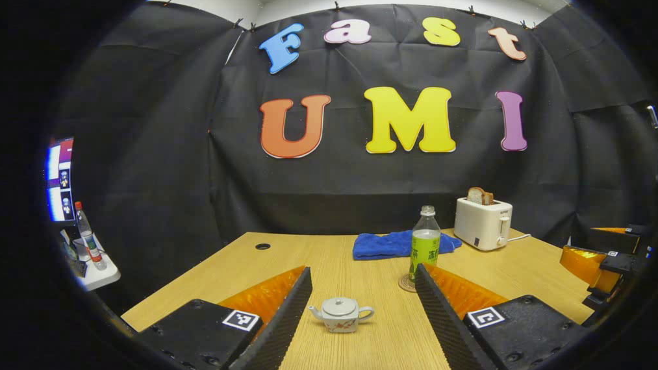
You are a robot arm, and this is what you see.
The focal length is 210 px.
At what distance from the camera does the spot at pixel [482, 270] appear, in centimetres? about 36.6cm
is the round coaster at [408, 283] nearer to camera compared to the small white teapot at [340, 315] no
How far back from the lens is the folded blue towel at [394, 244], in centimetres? about 57.6cm
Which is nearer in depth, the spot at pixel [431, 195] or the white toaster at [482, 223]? the white toaster at [482, 223]
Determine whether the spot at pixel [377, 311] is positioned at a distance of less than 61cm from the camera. yes
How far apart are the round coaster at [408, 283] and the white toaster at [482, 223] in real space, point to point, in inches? about 11.9in
